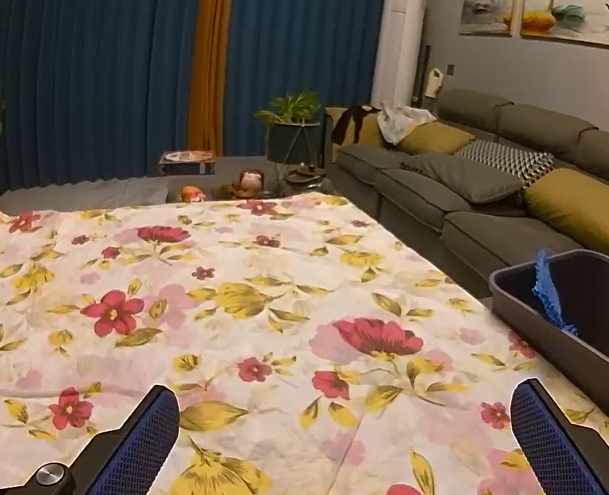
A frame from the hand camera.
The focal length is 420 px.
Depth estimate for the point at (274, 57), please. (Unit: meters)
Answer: 3.08 meters
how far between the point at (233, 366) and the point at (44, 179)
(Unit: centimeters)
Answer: 327 centimeters
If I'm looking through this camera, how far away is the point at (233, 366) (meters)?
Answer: 0.33 meters
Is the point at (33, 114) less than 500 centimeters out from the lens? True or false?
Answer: True
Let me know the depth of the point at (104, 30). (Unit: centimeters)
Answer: 255 centimeters
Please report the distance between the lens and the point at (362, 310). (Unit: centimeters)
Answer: 43 centimeters
